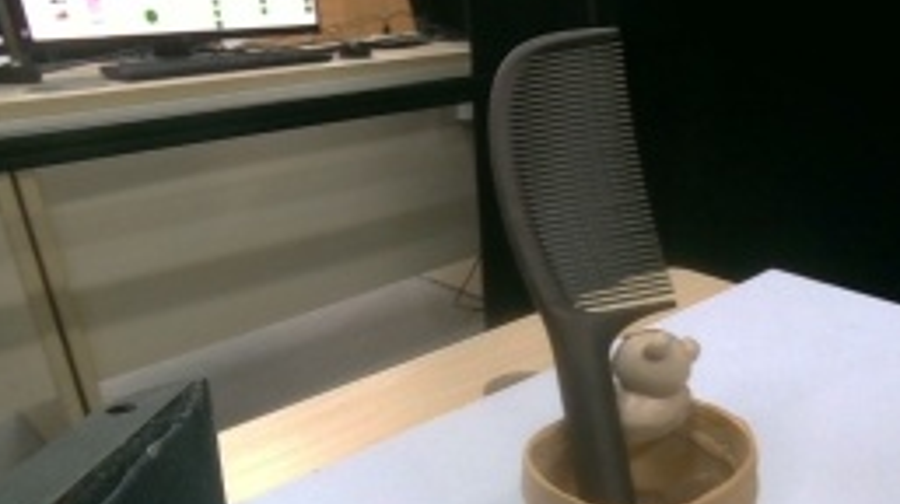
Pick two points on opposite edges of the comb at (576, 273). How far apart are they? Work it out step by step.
Physical span ≈ 4.8 cm
Opposite edges: (526, 284), (660, 257)
Apparent span = √((660 − 526)² + (284 − 257)²) = 137 px
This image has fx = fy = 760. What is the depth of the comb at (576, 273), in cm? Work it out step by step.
Depth = focal length × physical span ÷ apparent span = 760 × 4.8 ÷ 137 = 26.6 cm
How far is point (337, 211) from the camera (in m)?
1.553
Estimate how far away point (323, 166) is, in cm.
149.5
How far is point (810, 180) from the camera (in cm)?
93.4
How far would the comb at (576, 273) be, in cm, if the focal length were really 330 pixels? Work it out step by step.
Depth = focal length × physical span ÷ apparent span = 330 × 4.8 ÷ 137 = 11.6 cm
